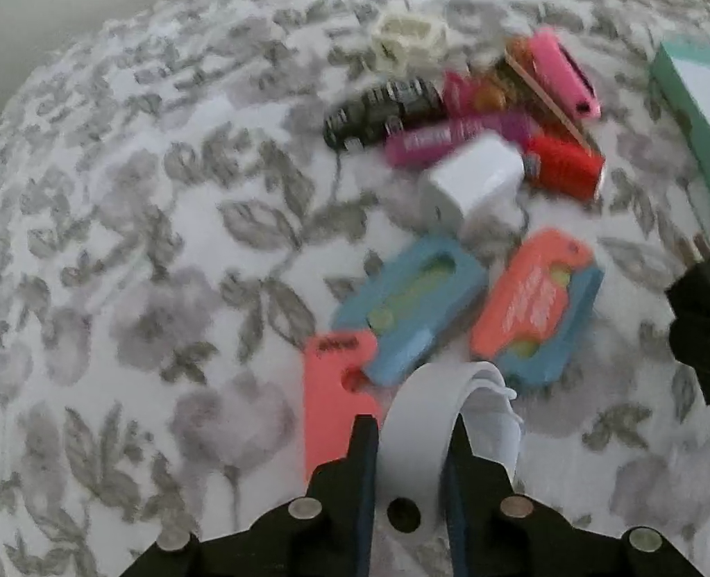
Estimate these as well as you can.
Euclidean distance the surface at [307, 308] to the surface at [539, 489]	13.5 centimeters.
distance between the surface at [527, 380] and the surface at [614, 64]	26.3 centimeters.
the surface at [614, 64]-the surface at [539, 489] closer to camera	The surface at [539, 489].
the surface at [237, 449] range from camera	18.3 centimeters.
depth reading for the surface at [527, 380]	15.5 centimeters.
